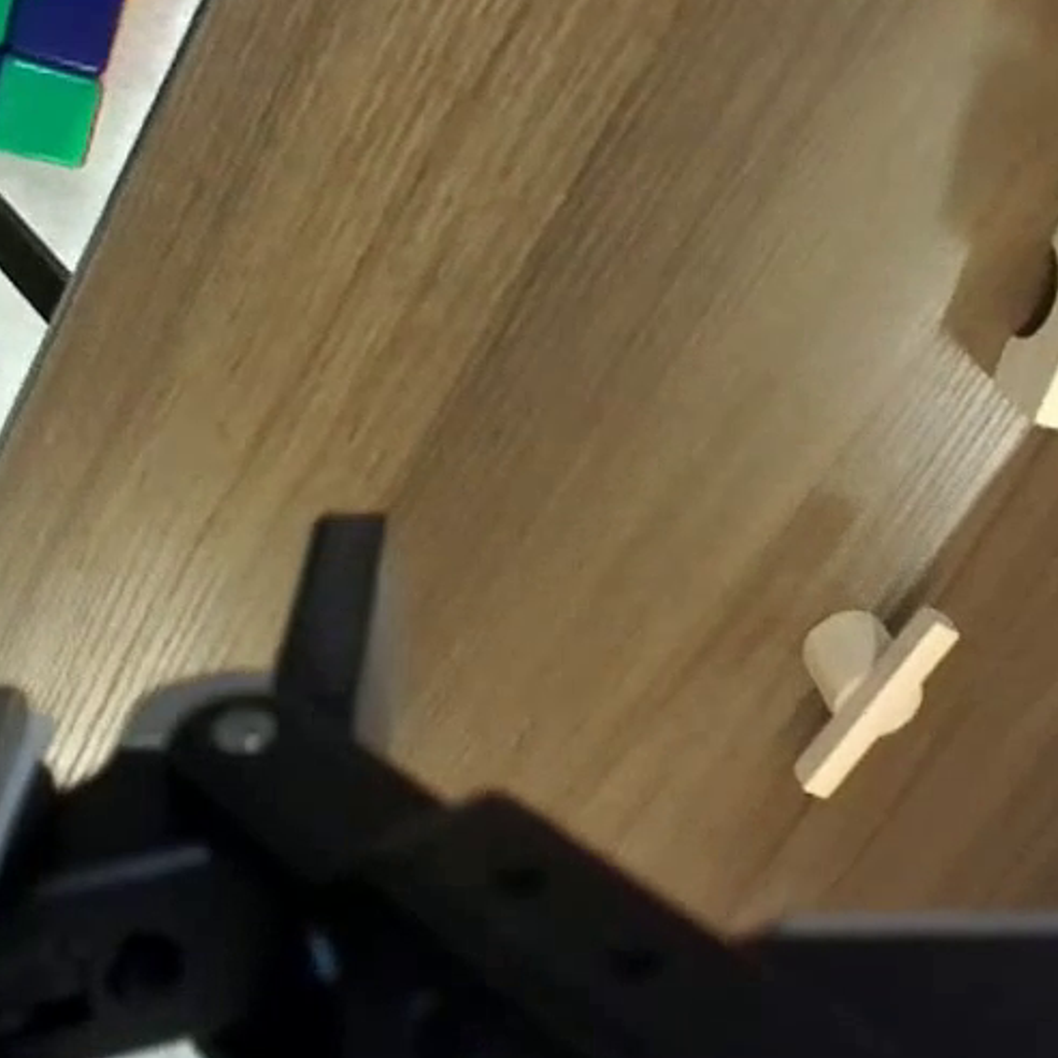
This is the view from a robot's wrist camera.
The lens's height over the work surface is 39.8 centimeters.
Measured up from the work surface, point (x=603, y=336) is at 0.0 centimeters.
